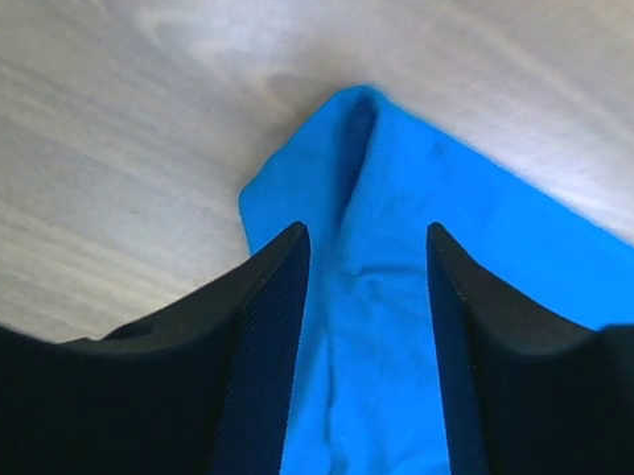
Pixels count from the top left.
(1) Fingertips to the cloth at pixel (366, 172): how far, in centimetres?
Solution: about 6.6 cm
